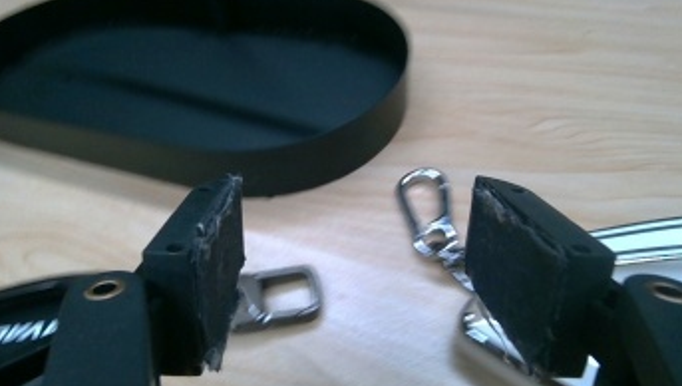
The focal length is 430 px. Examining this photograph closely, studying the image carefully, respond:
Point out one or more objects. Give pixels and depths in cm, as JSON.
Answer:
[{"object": "clip", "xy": [426, 209], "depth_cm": 18.9}]

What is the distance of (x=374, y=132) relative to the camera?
202 millimetres

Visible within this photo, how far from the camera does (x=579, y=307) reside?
7.3 centimetres

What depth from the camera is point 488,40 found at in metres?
0.28

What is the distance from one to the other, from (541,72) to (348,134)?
0.13 meters

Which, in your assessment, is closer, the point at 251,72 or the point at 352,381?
the point at 352,381

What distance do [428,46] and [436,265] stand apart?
164 millimetres

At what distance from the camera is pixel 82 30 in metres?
0.33

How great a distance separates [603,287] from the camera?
0.236 ft

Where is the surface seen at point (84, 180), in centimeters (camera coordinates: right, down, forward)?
(-13.3, -0.7, 21.7)

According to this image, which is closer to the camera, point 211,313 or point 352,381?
point 211,313

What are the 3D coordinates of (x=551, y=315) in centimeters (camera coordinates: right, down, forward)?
(3.5, 2.1, 7.4)

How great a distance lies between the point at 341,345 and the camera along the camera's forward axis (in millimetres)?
152

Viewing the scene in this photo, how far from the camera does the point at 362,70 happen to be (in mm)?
264

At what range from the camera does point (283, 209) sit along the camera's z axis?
194 mm

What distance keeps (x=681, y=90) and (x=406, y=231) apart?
0.561 ft

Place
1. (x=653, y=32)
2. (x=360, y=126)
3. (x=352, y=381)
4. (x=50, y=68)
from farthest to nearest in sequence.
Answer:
(x=50, y=68) → (x=653, y=32) → (x=360, y=126) → (x=352, y=381)

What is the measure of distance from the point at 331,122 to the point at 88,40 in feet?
0.72
